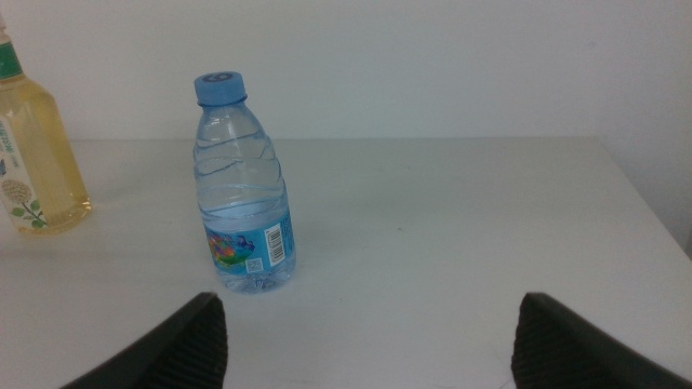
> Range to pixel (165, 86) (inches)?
25.7 in
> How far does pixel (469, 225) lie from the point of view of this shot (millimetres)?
454 mm
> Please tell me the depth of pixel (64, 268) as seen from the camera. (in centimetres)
43.0 cm
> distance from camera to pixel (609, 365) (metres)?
0.082 m
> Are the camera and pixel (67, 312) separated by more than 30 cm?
yes
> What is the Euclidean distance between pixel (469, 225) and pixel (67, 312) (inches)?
13.5 in
